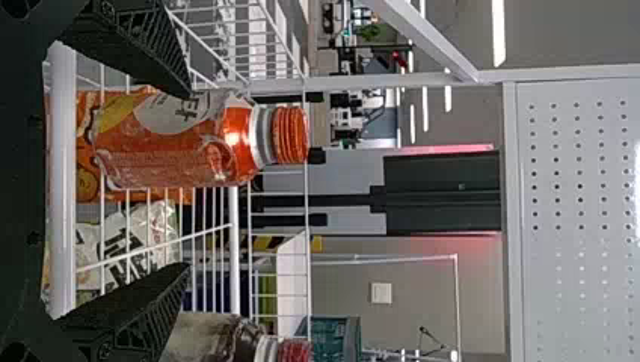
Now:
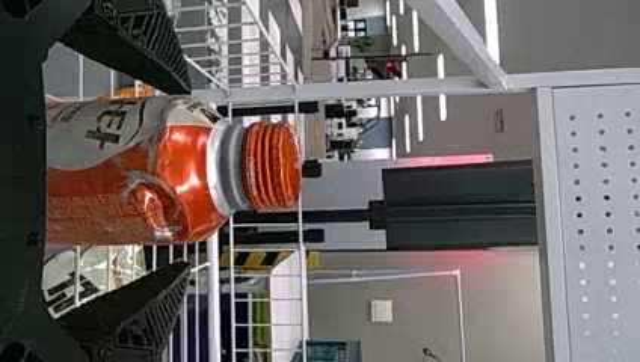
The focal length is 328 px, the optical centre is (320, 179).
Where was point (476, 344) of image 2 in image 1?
[471, 325]
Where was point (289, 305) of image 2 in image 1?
[294, 280]
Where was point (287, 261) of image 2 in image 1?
[292, 241]
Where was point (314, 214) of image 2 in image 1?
[319, 199]
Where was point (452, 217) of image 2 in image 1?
[448, 203]
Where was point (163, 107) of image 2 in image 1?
[222, 96]
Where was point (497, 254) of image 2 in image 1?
[493, 240]
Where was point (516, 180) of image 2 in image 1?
hidden
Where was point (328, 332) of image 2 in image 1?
[330, 312]
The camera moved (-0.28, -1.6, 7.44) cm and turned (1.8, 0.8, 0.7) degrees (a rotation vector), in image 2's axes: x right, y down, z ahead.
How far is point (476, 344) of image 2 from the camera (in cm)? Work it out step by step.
Match in image 1: (471, 325)
Lens distortion: small
Without the rotation = (471, 325) rotated by (-1.8, -0.8, -0.7) degrees = (469, 335)
Shift in y = 335 − 344 = -9 px, too small to triangulate
Depth ≈ 182.1 cm
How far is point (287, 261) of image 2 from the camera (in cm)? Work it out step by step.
Match in image 1: (292, 241)
Lens distortion: small
Without the rotation = (292, 241) rotated by (-1.8, -0.8, -0.7) degrees = (288, 252)
Shift in y = 252 − 261 = -9 px, too small to triangulate
Depth ≈ 118.4 cm
